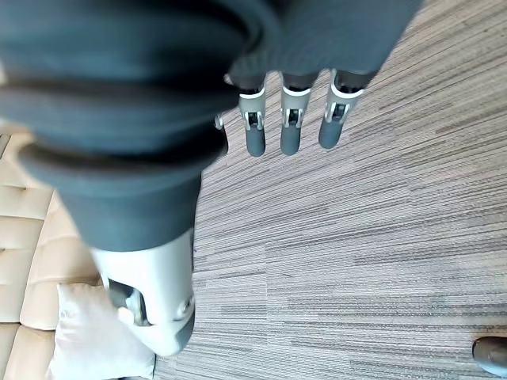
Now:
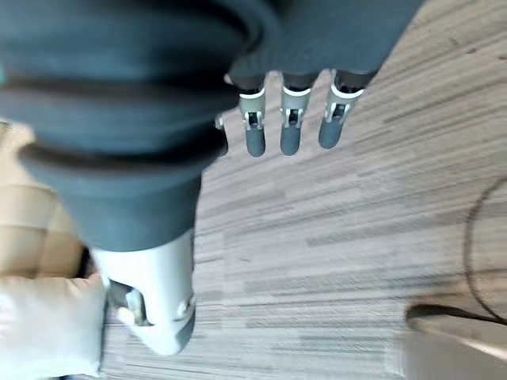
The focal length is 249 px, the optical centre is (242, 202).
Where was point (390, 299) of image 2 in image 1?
[450, 328]
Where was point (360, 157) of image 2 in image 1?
[410, 171]
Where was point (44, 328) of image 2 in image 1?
[105, 333]
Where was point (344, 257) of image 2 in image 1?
[395, 279]
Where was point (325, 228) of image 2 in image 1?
[374, 246]
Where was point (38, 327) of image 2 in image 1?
[100, 332]
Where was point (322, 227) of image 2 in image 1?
[369, 245]
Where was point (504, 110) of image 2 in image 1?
out of view
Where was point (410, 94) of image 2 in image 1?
[467, 100]
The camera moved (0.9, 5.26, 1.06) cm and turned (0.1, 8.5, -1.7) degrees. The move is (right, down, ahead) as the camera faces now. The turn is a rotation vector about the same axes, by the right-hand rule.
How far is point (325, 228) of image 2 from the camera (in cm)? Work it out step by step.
Same point in image 1: (374, 246)
Lens distortion: small
With the camera's turn undone = (374, 246) rotated by (-0.1, -8.5, 1.7) degrees = (329, 247)
Disparity in y = 247 − 228 = 19 px
Pixels from centre = 247 − 202 = 45 px
Depth = (focal length × move down − pixels from centre × move ahead) / disparity = (249 × 5.26 − 45 × 1.06) / 19 = (1309.74 − 47.7) / 19 = 1262.04 / 19 = 66.4 cm
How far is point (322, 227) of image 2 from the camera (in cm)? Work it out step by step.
Same point in image 1: (369, 245)
Lens distortion: small
With the camera's turn undone = (369, 245) rotated by (-0.1, -8.5, 1.7) degrees = (324, 246)
Disparity in y = 246 − 227 = 19 px
Pixels from centre = 246 − 202 = 44 px
Depth = (focal length × move down − pixels from centre × move ahead) / disparity = (249 × 5.26 − 44 × 1.06) / 19 = (1309.74 − 46.64) / 19 = 1263.1 / 19 = 66.5 cm
